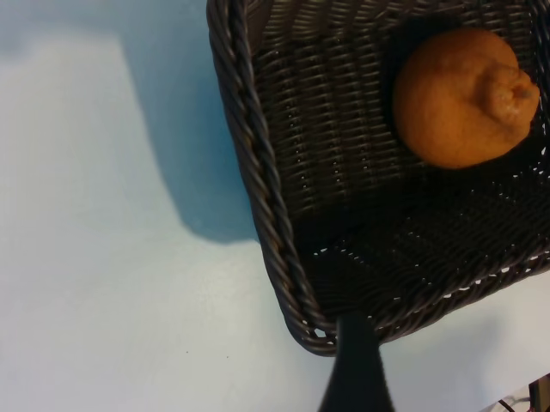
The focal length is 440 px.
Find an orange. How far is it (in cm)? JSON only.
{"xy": [464, 98], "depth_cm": 27.6}
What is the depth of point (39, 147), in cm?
25.9
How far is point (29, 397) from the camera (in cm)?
28.7
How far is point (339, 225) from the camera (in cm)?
32.4
